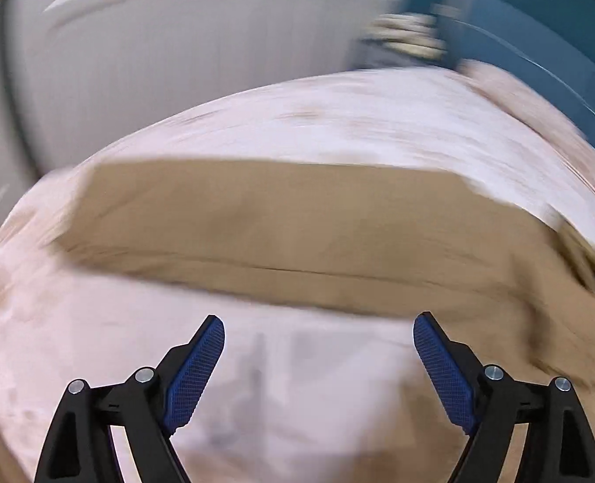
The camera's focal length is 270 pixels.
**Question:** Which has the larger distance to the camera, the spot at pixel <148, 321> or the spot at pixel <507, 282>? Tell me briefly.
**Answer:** The spot at pixel <507, 282>, I'd say.

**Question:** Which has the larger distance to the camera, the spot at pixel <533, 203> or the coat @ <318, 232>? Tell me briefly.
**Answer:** The spot at pixel <533, 203>, I'd say.

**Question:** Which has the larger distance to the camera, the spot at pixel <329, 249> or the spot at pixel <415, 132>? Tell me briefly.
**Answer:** The spot at pixel <415, 132>, I'd say.

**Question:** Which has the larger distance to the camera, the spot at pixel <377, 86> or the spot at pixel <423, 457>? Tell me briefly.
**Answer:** The spot at pixel <377, 86>, I'd say.

